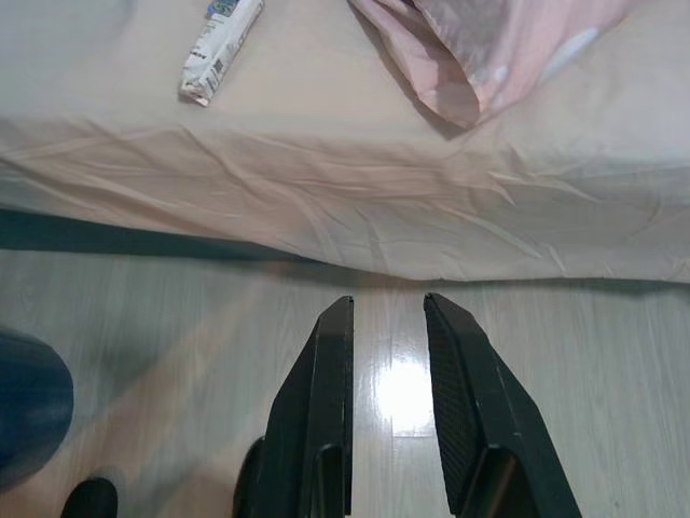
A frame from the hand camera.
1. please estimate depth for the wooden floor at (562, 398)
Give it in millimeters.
714 millimeters
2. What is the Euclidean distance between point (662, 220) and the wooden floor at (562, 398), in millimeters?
349 millimeters
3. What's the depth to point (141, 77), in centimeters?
39.3 centimeters
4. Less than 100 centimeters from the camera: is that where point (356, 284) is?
Yep
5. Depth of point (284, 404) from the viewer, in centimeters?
7.4 centimeters
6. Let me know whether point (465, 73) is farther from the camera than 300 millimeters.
Yep
